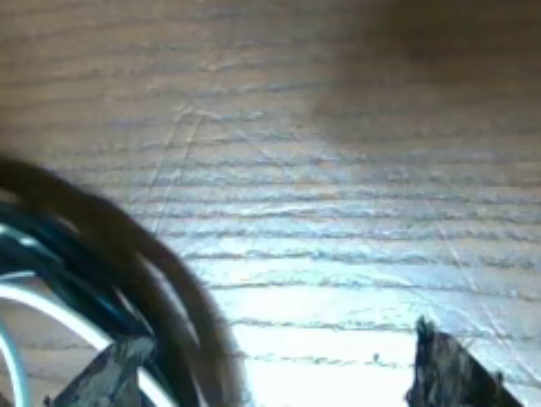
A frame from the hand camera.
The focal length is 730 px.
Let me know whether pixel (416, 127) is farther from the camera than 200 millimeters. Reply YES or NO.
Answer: NO
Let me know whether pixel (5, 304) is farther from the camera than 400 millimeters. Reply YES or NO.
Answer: NO
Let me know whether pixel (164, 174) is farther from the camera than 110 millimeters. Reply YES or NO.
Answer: YES
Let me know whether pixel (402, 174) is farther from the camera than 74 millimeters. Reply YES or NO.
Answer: YES
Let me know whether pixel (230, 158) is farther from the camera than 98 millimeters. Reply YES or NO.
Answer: YES
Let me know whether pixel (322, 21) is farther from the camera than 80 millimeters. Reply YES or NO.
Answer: YES
